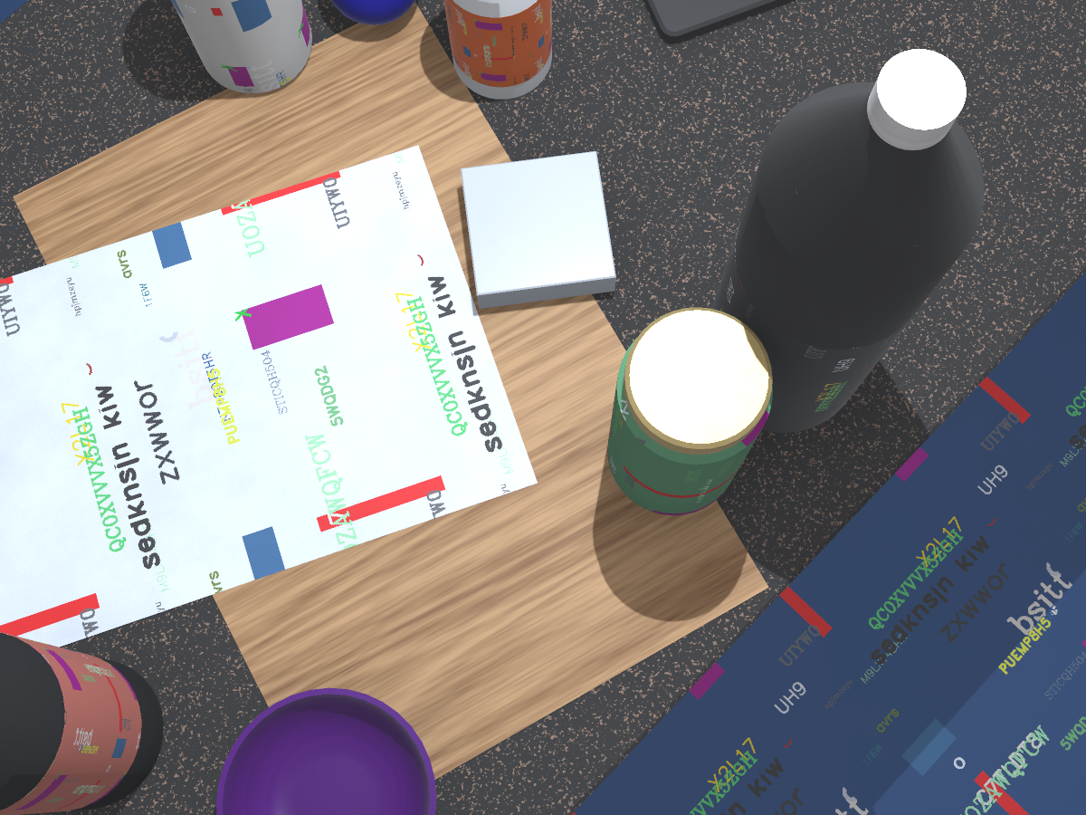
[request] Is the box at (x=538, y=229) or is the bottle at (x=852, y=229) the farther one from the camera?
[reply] The box.
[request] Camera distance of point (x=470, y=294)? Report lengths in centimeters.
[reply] 78.4 cm.
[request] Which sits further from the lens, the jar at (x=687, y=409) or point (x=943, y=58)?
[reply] The jar at (x=687, y=409).
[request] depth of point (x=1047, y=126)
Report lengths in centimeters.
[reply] 80.7 cm.
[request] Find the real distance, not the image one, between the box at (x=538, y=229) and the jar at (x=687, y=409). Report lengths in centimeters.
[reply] 19.9 cm.
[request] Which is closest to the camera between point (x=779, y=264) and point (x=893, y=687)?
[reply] Point (x=779, y=264).
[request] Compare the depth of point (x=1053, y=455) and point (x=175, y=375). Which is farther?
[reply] Point (x=1053, y=455).
